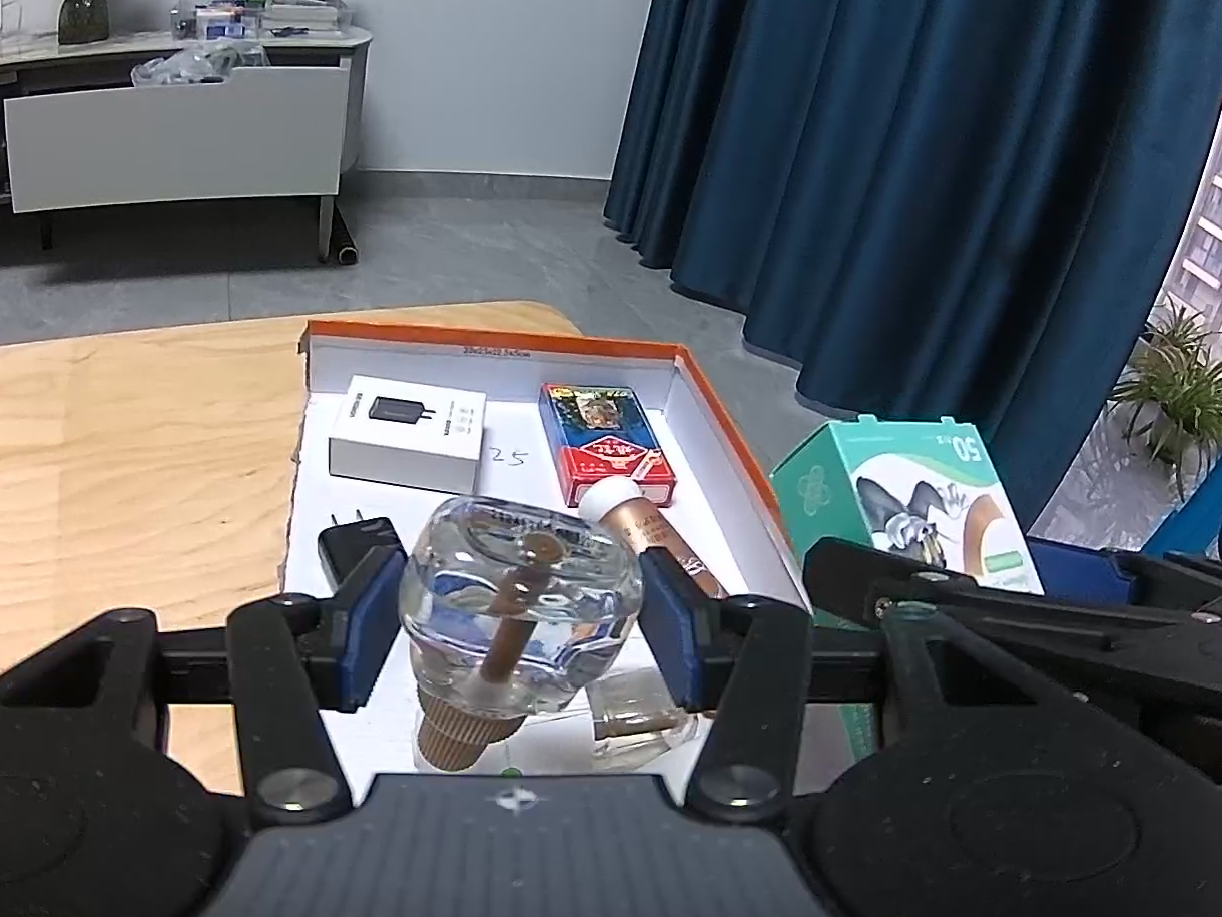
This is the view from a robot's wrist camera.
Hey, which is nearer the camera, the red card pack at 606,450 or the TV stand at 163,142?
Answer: The red card pack.
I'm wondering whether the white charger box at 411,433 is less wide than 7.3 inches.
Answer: Yes.
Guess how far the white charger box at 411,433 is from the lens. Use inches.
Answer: 14.7 inches.
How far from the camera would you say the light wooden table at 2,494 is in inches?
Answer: 12.5 inches.
